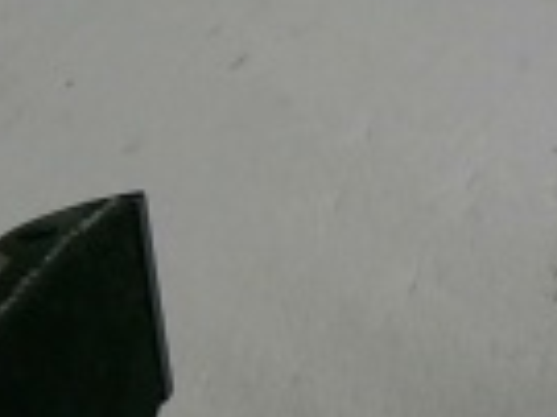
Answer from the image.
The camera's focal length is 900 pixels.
Not the pixel distance, the real one: how far is the spot at (332, 47) from the spot at (55, 386)?
roughly 15.5 centimeters
Not the pixel distance, the real one: how far is the spot at (389, 200) from the spot at (253, 105)?
roughly 4.6 centimeters
Not the pixel distance, the real one: how far is the spot at (340, 30) from the spot at (356, 130)?
roughly 3.3 centimeters
Find the depth of the spot at (340, 30).
roughly 22.5 centimeters
